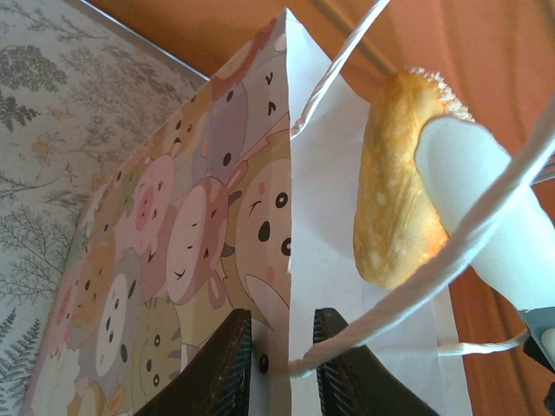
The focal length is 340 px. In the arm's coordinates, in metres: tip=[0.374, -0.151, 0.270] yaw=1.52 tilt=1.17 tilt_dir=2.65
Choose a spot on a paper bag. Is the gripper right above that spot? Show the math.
Paper bag: pixel (184, 238)
Spot straight below the gripper: (275, 325)
Offset right in the image: about -0.006 m
Offset up in the image: about 0.043 m
Image right, in the arm's axes = (cos(yaw), sin(yaw)) = (cos(1.52), sin(1.52)) = (0.051, 0.999)
Image up, in the arm's axes = (-sin(yaw), cos(yaw)) = (-0.999, 0.051)
Move = offset right * image right + offset up * image up = -0.006 * (0.051, 0.999) + 0.043 * (-0.999, 0.051) = (-0.043, -0.004) m
Goal = tip + move = (0.374, -0.151) + (-0.043, -0.004) = (0.331, -0.155) m
Distance to move = sqrt((-0.043)^2 + (-0.004)^2) = 0.043 m
Lined up (within 0.02 m)? 0.043 >= 0.02, so no
